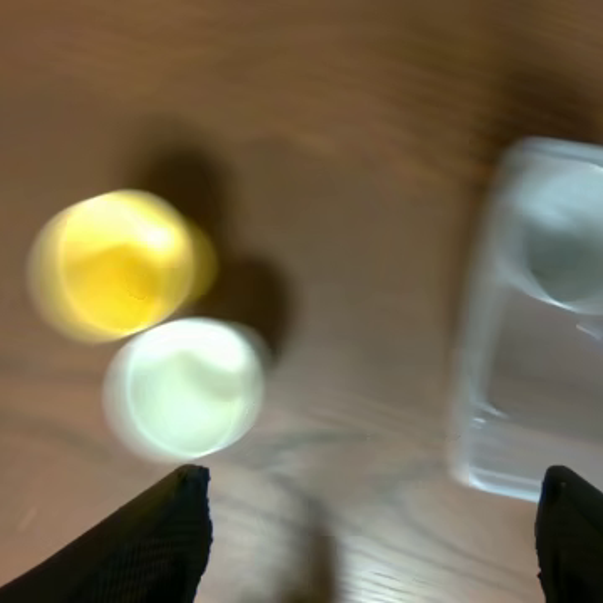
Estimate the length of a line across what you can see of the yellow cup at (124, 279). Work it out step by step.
True span ≈ 7.7 cm
Edges: (90, 199), (145, 327)
Span in the image = √((145 - 90)² + (327 - 199)²) = 139 px
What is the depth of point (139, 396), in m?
0.323
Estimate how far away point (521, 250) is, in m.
0.377
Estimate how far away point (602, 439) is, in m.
0.384
